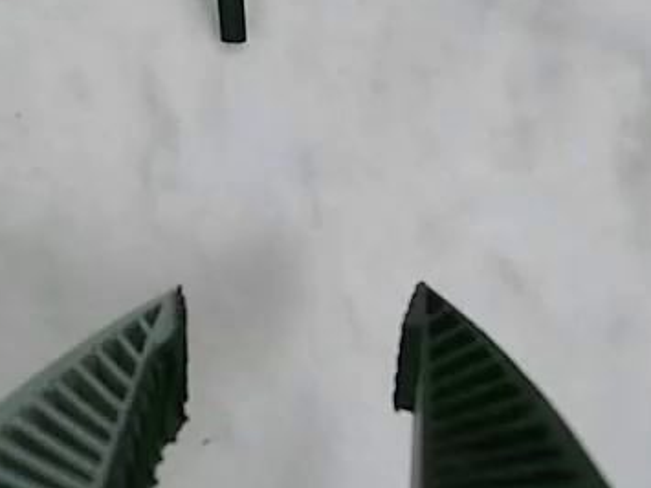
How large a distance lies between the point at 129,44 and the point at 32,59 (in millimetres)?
21

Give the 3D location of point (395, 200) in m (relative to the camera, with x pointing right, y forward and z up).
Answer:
(0.013, 0.155, 0.008)

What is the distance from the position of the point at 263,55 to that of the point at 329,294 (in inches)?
1.85

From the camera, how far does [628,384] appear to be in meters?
0.153

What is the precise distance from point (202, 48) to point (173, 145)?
0.020 meters

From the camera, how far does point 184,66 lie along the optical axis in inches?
6.21

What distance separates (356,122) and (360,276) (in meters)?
0.029

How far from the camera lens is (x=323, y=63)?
0.510 feet

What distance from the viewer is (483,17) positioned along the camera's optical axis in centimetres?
15.3

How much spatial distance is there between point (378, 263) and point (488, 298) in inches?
0.80

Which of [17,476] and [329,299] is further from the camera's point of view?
[329,299]

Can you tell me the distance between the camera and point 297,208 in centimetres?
15.7

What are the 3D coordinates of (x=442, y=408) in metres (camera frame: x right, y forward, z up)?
(0.014, 0.107, -0.020)

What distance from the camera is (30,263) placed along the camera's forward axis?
161 mm

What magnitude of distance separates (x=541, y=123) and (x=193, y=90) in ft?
0.213

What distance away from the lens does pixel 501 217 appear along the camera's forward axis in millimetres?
154

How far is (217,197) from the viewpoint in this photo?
15.8cm

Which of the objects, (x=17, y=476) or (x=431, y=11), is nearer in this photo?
(x=17, y=476)

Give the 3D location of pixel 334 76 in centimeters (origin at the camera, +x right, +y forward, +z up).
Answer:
(0.2, 15.5, 3.2)

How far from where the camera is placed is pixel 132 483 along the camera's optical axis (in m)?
0.096
